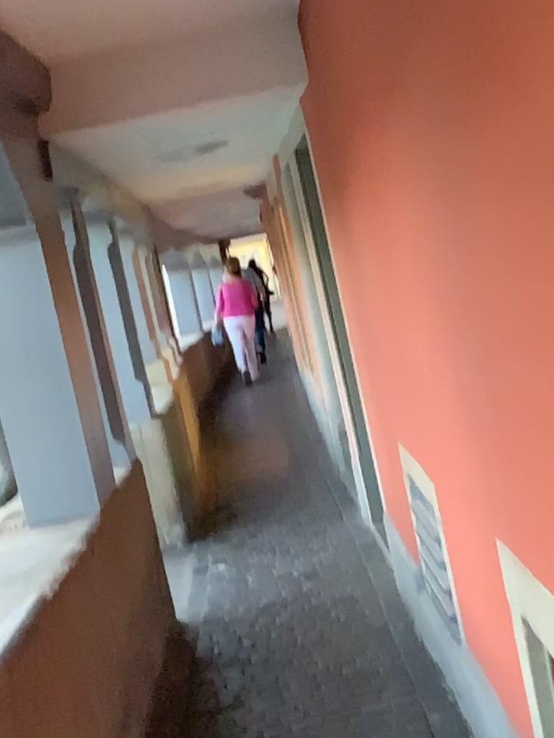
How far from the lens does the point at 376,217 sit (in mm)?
3063

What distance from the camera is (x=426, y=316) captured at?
9.33 ft

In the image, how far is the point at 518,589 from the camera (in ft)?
7.88

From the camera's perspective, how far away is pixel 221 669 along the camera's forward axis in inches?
186

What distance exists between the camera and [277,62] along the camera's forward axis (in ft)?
16.1

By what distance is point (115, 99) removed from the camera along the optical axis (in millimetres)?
4887

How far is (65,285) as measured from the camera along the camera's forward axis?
178 inches

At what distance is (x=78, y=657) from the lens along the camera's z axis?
11.6ft
